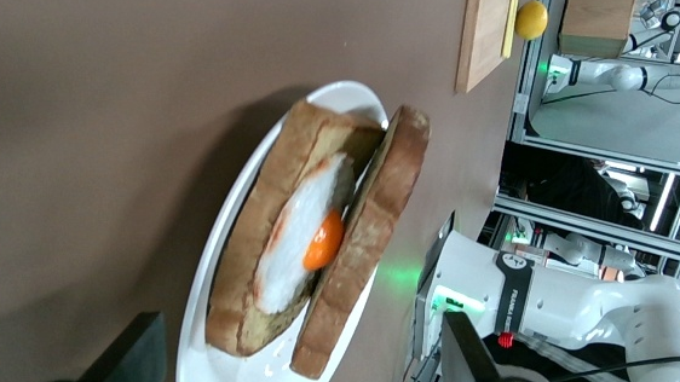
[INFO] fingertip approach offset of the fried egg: 0.065 metres
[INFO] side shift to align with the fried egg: right 0.004 metres
